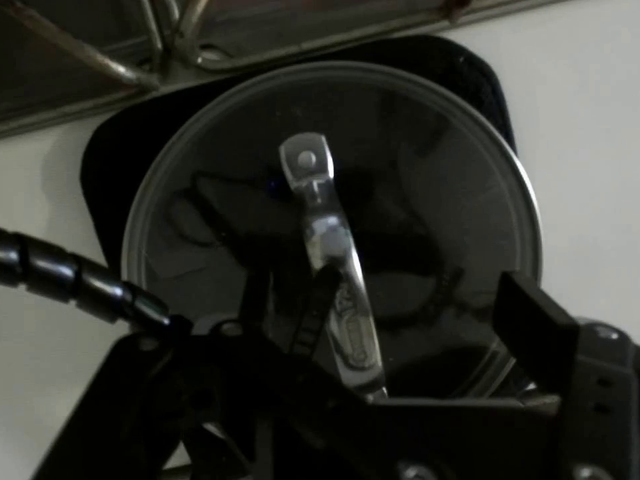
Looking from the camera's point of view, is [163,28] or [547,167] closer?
[163,28]

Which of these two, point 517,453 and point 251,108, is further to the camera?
point 251,108

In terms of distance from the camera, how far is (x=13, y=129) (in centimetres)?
19.8

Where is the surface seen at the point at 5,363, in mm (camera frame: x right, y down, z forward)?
(-149, 58, 224)

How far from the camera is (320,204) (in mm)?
174

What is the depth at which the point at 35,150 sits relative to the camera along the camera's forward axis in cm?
20.3

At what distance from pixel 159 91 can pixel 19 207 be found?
3.22 inches

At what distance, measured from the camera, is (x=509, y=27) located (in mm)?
203

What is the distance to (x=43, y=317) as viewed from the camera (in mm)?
220

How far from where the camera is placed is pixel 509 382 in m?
0.219

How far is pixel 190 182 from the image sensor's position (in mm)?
192

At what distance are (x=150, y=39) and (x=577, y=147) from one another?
0.603ft

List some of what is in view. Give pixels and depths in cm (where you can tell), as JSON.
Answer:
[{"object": "clear lid", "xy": [451, 201]}, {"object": "shiny arched metal handle", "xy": [354, 313], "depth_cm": 16.1}, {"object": "wrapped cable", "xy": [45, 266]}, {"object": "black oven mat", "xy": [113, 159], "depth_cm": 19.3}]

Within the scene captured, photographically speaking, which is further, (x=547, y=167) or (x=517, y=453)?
(x=547, y=167)

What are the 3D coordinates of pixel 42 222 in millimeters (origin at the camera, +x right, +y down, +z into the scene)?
(-122, -8, 209)

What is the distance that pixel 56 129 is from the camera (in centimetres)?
20.1

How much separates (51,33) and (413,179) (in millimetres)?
139

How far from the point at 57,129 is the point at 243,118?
83 millimetres
